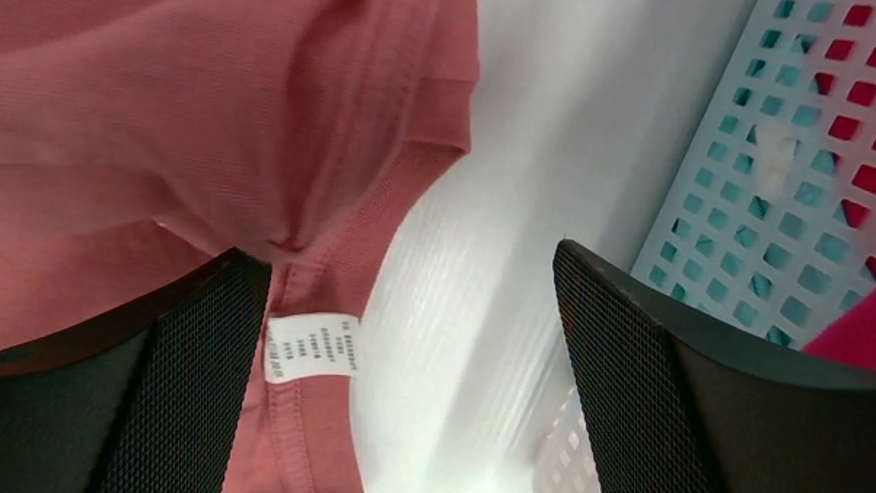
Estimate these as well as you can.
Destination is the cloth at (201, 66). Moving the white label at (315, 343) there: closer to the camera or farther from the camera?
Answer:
closer
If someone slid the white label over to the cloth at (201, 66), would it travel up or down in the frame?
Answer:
up
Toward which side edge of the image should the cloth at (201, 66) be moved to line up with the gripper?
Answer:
right
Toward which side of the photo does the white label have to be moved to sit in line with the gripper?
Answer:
right
